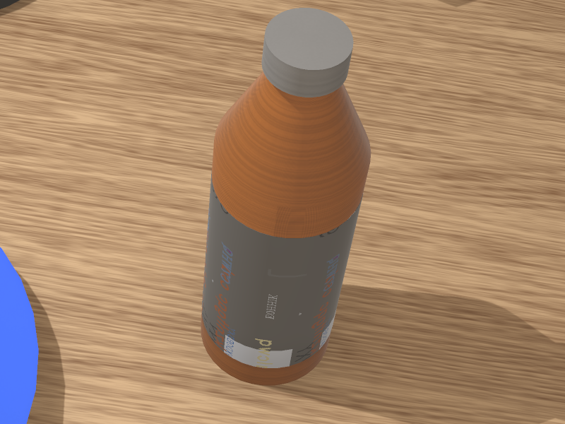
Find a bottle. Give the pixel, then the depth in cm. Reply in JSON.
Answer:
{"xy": [284, 204], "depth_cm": 42.6}

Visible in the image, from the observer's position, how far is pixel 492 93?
0.650 m

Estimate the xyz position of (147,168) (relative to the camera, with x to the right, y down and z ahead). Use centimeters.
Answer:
(-6.7, -2.2, 59.5)

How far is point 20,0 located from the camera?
2.168ft

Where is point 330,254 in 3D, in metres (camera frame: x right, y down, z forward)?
(0.018, 0.016, 0.458)

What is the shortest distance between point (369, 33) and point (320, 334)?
224 millimetres

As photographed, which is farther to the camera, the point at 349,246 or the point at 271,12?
the point at 271,12

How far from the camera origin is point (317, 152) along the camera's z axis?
41.8 cm

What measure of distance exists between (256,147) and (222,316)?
104 mm

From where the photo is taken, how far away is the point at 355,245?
0.577 metres

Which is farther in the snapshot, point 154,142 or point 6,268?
point 154,142

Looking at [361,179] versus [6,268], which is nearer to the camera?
[361,179]

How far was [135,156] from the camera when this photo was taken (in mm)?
599

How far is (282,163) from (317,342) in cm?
12.0

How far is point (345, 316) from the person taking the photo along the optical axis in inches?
21.70

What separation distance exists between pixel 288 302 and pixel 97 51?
0.231 m

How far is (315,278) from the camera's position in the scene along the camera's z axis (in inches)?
18.34

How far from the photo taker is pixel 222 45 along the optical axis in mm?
654
